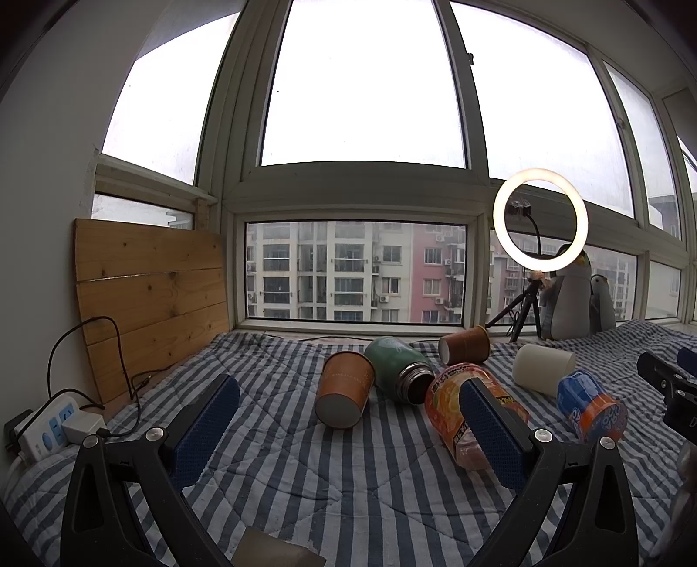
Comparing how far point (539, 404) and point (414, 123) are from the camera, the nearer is point (539, 404).
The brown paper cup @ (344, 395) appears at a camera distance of 274 mm.
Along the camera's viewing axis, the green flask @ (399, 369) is 336 mm out.
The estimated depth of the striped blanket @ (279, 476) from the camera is 199 mm.
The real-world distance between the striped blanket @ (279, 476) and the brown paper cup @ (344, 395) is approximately 111 mm.
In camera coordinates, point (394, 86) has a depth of 617 mm.
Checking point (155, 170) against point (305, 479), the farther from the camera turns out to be point (155, 170).
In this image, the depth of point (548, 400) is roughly 303 mm.
